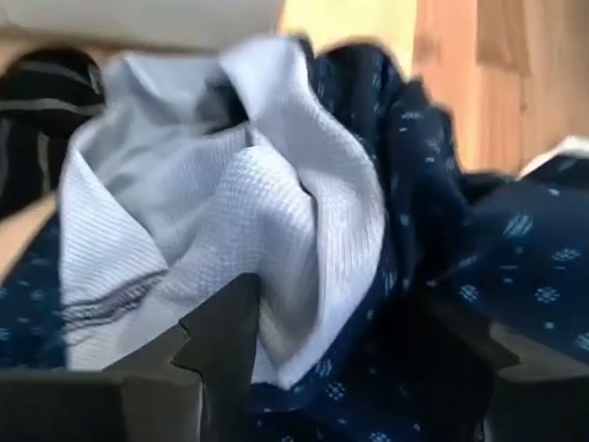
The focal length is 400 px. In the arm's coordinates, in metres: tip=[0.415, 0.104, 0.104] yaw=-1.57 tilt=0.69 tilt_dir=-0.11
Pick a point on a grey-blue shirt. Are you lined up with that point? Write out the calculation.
Grey-blue shirt: pixel (241, 215)
Going straight down, the gripper lands at: (318, 289)
Error right in the image ≈ -0.022 m
Error up in the image ≈ 0.019 m
Image right, in the arm's axes = (cos(yaw), sin(yaw)) = (cos(-1.57), sin(-1.57)) = (0.001, -1.000)
Image up, in the arm's axes = (-sin(yaw), cos(yaw)) = (1.000, 0.001)
Move = error right × image right + error up × image up = -0.022 × (0.001, -1.000) + 0.019 × (1.000, 0.001) = (0.019, 0.022) m
Target = tip + move = (0.415, 0.104) + (0.019, 0.022) = (0.434, 0.126) m
Length of the move = √(0.019² + 0.022²) = 0.029 m
Lined up (within 0.02 m)? 0.029 ≥ 0.02, so no
